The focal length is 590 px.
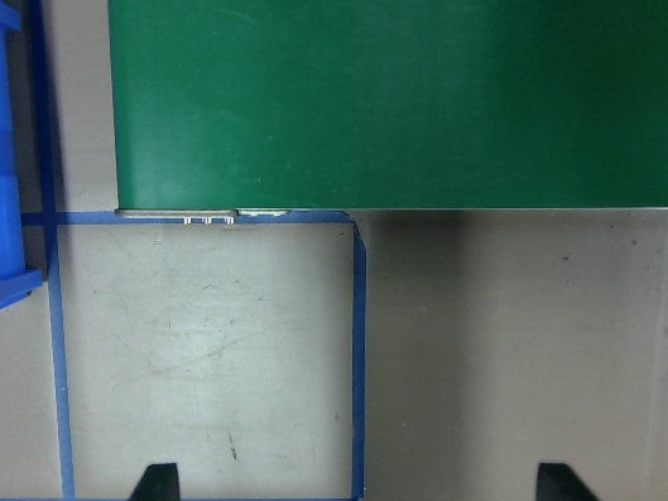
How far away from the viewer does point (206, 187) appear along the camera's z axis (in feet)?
1.232

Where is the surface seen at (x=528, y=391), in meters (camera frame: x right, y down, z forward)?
(0.156, 0.114, 0.472)

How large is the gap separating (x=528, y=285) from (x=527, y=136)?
13.3 centimetres

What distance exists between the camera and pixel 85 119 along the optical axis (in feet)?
1.425

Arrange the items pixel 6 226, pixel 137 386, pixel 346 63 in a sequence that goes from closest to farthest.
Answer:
pixel 346 63 → pixel 6 226 → pixel 137 386

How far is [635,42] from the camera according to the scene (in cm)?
37.4

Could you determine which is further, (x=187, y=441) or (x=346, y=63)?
(x=187, y=441)

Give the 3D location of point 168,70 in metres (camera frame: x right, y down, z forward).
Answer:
(-0.104, -0.113, 0.367)

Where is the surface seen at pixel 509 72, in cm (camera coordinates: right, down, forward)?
(11.0, -11.2, 37.4)

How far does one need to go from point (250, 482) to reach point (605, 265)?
0.332 metres

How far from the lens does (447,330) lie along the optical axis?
463 mm

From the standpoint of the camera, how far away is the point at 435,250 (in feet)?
1.491

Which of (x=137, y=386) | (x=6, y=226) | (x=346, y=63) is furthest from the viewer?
(x=137, y=386)

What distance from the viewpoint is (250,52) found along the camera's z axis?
1.206 feet

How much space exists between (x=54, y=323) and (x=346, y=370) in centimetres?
23.3

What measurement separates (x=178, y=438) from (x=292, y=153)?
0.837ft

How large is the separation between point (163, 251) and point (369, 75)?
8.07 inches

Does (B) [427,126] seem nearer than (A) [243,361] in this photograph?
Yes

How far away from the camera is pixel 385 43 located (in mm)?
369

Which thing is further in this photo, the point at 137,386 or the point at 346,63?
the point at 137,386

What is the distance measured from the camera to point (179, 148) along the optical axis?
1.224 feet

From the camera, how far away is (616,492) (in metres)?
0.485

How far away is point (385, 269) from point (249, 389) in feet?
0.477
